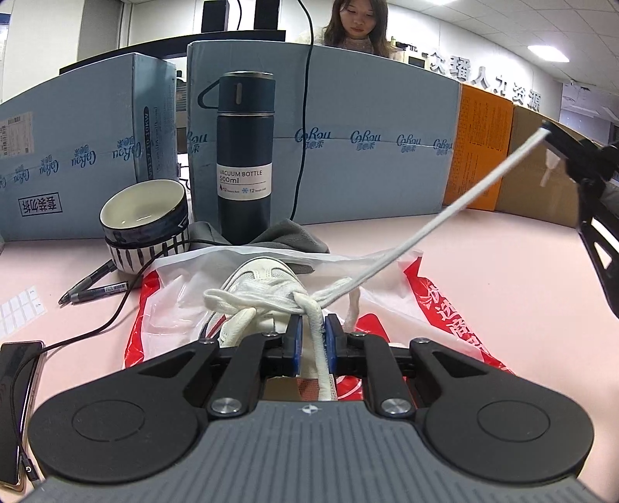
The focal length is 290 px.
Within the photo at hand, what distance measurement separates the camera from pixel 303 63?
0.34m

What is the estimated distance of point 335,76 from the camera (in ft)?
1.19

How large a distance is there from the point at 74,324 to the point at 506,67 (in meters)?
5.96

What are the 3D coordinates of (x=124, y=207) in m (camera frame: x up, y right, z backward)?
(0.059, -0.249, -0.328)

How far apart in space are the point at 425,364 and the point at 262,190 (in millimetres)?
289

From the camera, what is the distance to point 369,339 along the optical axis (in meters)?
0.10

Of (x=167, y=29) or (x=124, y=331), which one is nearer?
(x=124, y=331)

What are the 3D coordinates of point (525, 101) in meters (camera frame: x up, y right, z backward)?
(2.809, 4.031, -3.727)

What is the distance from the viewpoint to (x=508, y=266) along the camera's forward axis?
0.39 meters

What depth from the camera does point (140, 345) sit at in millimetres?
194

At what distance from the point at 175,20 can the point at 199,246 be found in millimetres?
4386

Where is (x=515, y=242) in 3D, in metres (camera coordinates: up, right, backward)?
(0.019, 0.415, -0.478)

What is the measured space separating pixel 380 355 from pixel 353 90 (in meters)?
0.40

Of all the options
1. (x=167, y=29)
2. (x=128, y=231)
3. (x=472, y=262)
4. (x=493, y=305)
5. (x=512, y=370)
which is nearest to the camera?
(x=512, y=370)

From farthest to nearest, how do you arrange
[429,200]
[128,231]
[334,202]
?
[429,200] > [334,202] > [128,231]

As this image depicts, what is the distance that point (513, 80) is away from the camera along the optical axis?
354.6 cm

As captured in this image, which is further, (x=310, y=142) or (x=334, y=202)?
(x=334, y=202)

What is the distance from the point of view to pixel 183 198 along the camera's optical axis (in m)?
0.31

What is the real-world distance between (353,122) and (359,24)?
77.0 cm

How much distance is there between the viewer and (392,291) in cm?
31.3

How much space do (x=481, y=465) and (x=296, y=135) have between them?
41.1cm

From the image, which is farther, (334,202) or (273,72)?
(334,202)

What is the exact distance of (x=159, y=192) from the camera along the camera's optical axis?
346 millimetres
